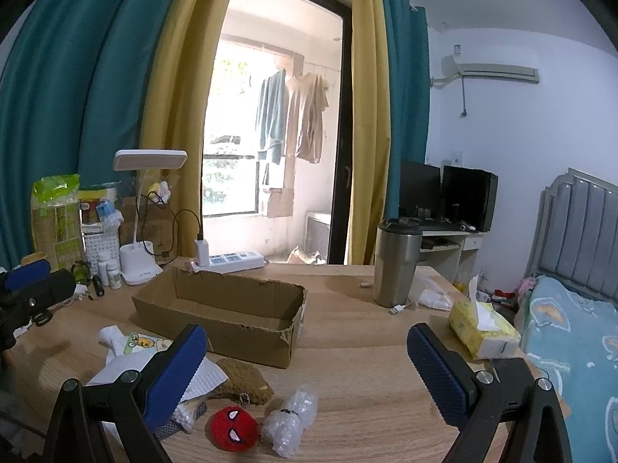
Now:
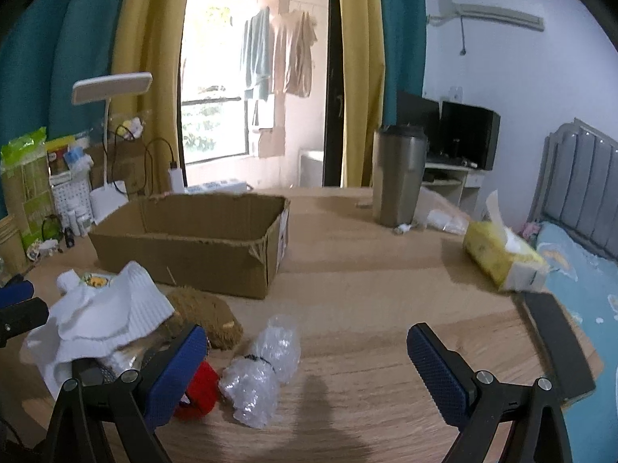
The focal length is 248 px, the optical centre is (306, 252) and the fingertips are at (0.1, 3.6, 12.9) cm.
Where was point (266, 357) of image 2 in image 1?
[296, 411]
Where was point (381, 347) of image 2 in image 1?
[373, 406]
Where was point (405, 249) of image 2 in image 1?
[398, 327]
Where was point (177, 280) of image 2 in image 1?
[216, 349]
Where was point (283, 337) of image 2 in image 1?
[307, 398]
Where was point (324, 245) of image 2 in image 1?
[332, 325]
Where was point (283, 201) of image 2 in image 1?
[302, 290]
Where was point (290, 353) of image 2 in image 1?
[311, 409]
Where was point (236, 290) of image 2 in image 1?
[266, 361]
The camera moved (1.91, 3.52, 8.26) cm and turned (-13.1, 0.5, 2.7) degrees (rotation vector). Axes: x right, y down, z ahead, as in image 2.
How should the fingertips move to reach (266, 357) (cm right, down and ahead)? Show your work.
In image 1: (296, 411)
Lens distortion: too large to triangulate
Depth ≈ 14.1 cm
Right of the camera ≈ -2.4 cm
Down from the camera ≈ 6.5 cm
Offset = (right, down, depth) - fingertips = (-2.4, 6.5, 14.1) - (0.1, 3.6, 12.9) = (-2.5, 2.9, 1.2) cm
Between the fingers? no
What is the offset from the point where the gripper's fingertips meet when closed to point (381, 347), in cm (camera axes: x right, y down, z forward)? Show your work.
In image 1: (373, 406)
Lens distortion: too large to triangulate
Depth ≈ 19.3 cm
Right of the camera ≈ 6.4 cm
Down from the camera ≈ 8.1 cm
Offset = (right, down, depth) - fingertips = (6.4, 8.1, 19.3) - (0.1, 3.6, 12.9) = (6.3, 4.5, 6.4) cm
Between the fingers? no
